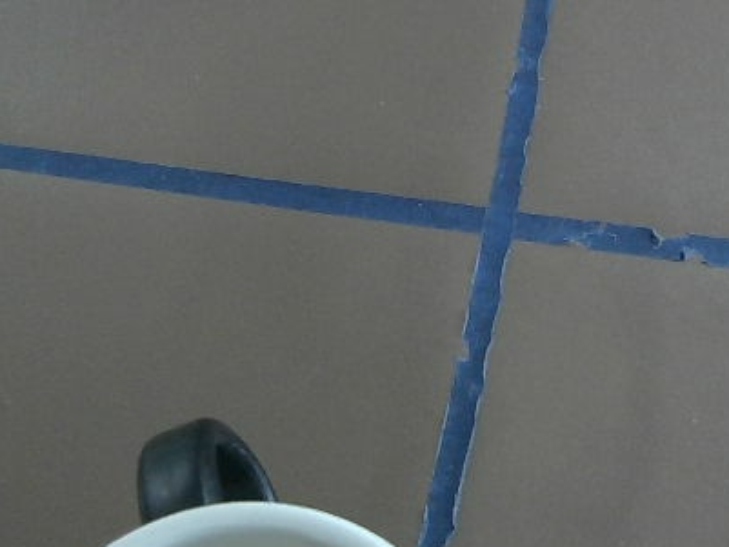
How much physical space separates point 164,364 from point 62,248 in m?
0.059

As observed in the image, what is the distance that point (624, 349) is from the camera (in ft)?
0.809

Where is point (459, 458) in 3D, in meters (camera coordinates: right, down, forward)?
(0.028, 0.054, 0.245)

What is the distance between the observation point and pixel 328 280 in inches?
10.80

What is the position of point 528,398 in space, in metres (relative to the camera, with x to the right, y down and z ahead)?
(0.048, 0.037, 0.247)

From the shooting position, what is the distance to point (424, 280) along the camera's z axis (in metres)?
0.268

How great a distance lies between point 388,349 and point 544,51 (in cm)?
11.8

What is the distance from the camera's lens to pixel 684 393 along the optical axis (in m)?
0.238

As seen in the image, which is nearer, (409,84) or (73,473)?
(73,473)

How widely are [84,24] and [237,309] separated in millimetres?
138

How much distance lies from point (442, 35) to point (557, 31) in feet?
0.132

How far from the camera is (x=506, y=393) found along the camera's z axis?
0.249m

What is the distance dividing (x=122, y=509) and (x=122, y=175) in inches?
4.52

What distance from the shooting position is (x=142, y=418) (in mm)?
269

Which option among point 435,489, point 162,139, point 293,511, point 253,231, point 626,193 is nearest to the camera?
point 293,511

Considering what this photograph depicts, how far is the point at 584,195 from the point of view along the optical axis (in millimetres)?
267

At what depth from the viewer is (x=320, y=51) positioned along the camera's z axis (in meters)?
0.308

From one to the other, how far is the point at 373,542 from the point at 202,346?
0.435 ft

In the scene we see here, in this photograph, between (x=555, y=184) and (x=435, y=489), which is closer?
(x=435, y=489)

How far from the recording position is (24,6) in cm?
34.4

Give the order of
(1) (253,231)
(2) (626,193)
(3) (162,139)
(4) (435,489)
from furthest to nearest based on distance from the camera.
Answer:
(3) (162,139) → (1) (253,231) → (2) (626,193) → (4) (435,489)

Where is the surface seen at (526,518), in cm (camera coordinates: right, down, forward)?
(4.6, 6.9, 23.5)

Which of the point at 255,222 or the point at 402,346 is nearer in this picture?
the point at 402,346
